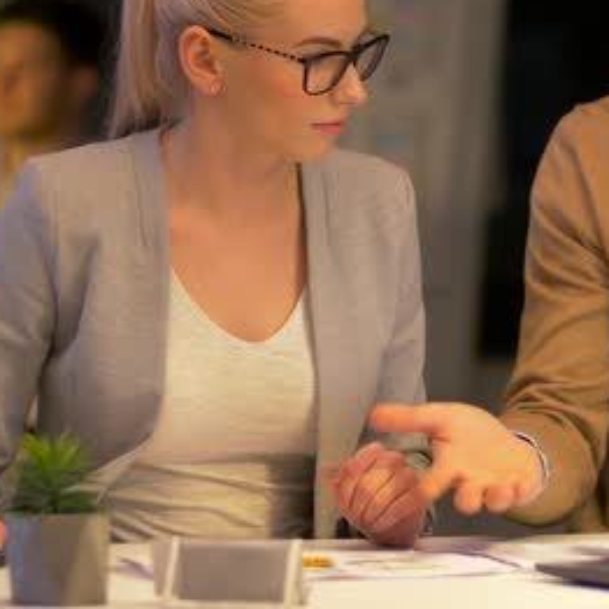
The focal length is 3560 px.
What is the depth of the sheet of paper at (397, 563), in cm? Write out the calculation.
Opposite edges: (302, 564), (514, 566)
True size ≈ 21.6 cm
Size in the image = √((514 - 302)² + (566 - 564)²) = 212 px
Depth = focal length × true size / size in the image = 3560 × 21.6 / 212 = 362.7 cm
